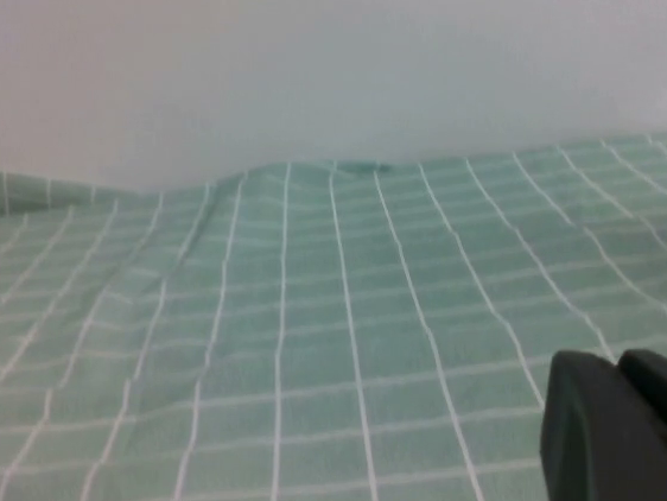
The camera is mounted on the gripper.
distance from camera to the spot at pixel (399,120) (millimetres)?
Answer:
723 millimetres
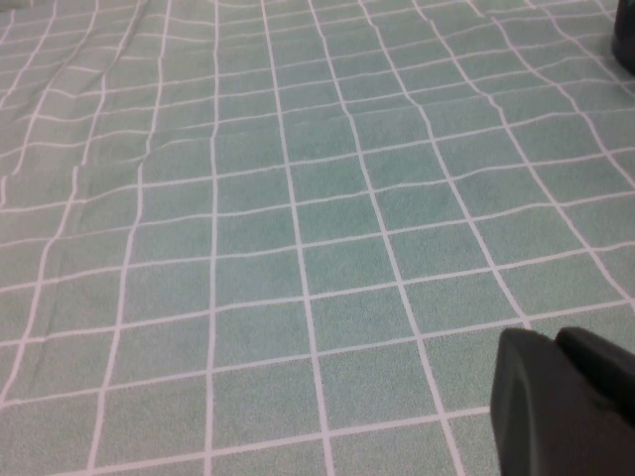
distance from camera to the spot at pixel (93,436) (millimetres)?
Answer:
252 millimetres
